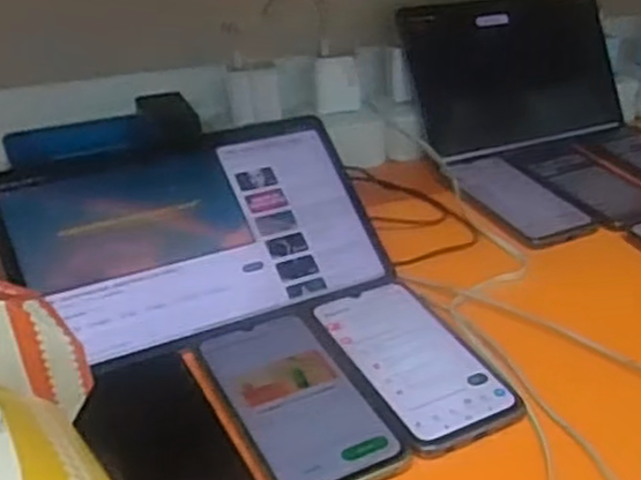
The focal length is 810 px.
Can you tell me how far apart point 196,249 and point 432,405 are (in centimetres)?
21.5

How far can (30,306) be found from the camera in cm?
46.6

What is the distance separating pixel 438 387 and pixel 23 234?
295 mm

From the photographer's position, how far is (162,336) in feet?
1.899

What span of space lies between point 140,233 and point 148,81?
24.5 centimetres

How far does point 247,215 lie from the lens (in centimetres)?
63.7

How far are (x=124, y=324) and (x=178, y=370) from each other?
0.057m

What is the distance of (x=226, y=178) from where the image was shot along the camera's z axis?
0.648m

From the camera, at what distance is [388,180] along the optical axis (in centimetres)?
81.3

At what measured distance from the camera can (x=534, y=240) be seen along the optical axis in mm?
676

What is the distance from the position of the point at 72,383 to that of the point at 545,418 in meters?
0.277

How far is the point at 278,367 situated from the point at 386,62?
1.367 ft

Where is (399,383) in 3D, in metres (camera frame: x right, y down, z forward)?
(0.051, 0.093, 0.519)

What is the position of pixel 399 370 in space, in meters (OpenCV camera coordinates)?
(0.052, 0.087, 0.530)

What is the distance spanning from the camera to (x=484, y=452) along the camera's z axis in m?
0.470

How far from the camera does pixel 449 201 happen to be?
2.389 feet

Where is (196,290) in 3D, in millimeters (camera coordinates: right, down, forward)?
(-82, 37, 597)

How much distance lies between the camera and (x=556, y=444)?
0.465 metres
